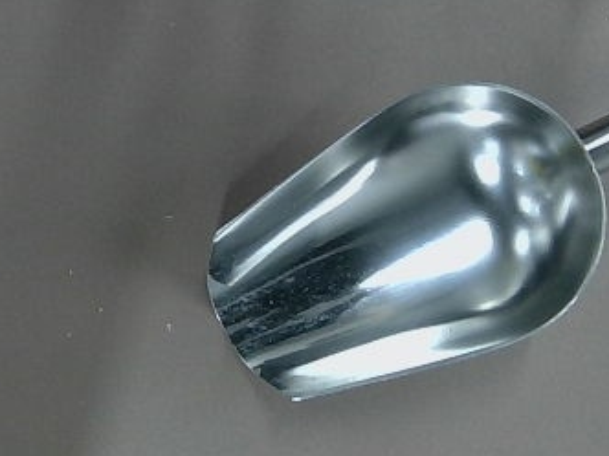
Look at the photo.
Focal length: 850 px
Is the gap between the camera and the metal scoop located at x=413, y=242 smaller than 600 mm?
yes
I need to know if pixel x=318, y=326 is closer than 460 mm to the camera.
yes
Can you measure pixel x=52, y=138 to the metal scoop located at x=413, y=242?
about 147 mm
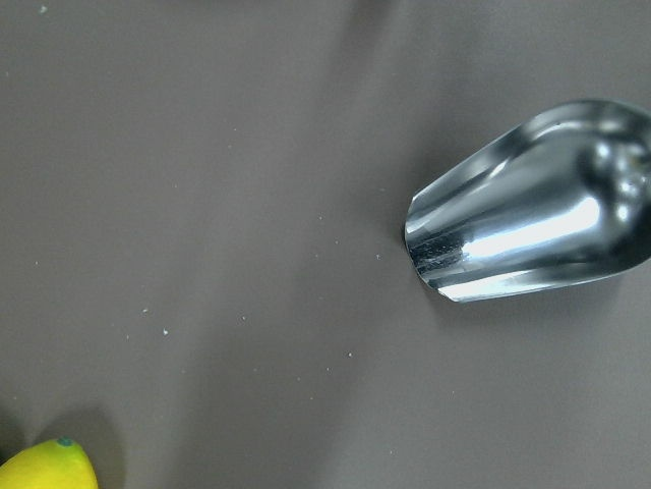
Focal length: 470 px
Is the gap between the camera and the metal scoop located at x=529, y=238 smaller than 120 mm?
no
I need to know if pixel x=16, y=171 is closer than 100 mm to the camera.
no
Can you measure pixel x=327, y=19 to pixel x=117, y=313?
about 239 mm
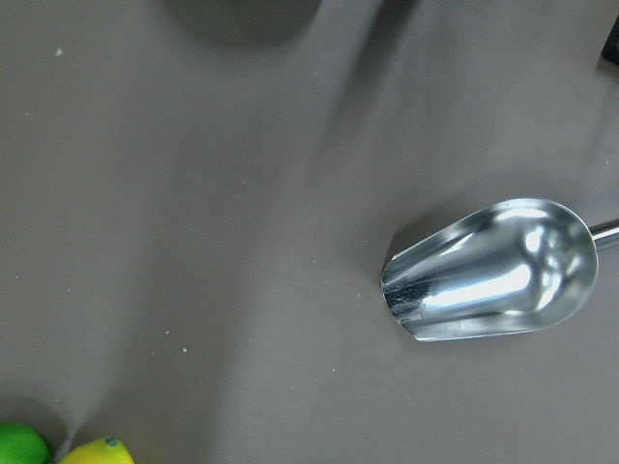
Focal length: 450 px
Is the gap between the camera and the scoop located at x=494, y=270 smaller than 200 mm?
no
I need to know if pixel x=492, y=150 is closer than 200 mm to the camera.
no
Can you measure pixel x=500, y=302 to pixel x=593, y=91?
about 184 mm
